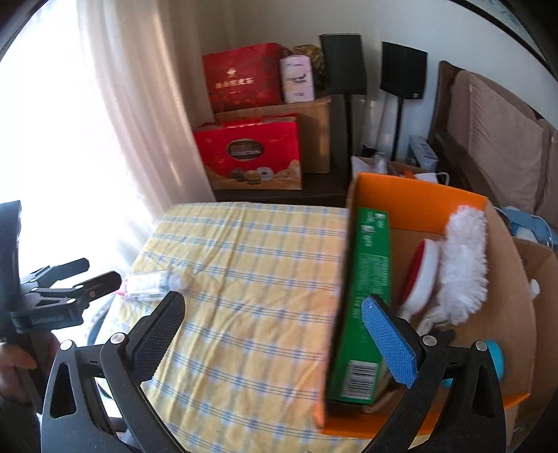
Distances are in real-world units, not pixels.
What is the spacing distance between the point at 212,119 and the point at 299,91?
294mm

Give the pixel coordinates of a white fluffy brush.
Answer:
(464, 261)

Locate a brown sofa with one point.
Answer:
(498, 139)

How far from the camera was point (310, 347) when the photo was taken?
217mm

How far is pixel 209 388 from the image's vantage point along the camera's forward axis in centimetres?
19.2

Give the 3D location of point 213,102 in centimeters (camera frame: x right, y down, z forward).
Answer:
(-19.1, -41.1, 57.9)

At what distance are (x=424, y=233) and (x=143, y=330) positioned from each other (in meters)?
0.374

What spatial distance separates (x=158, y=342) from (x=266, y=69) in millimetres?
668

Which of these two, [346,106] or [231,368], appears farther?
[346,106]

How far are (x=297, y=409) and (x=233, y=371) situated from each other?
0.282 feet

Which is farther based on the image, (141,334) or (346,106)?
(346,106)

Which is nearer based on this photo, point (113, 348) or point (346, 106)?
point (113, 348)

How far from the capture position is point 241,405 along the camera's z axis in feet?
0.580

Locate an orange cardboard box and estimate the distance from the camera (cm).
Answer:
[415,199], 26.1 cm

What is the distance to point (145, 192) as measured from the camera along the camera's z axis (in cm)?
39.0

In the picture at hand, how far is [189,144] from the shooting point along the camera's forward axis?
511 mm

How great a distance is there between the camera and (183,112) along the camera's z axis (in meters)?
0.439

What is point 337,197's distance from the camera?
26.01 inches

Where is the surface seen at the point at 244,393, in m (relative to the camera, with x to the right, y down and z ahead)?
(-0.031, 0.180, 0.187)

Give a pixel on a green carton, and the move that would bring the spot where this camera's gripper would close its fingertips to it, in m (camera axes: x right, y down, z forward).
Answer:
[364,273], offset (0.093, 0.007, 0.077)

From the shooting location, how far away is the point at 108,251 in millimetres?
439
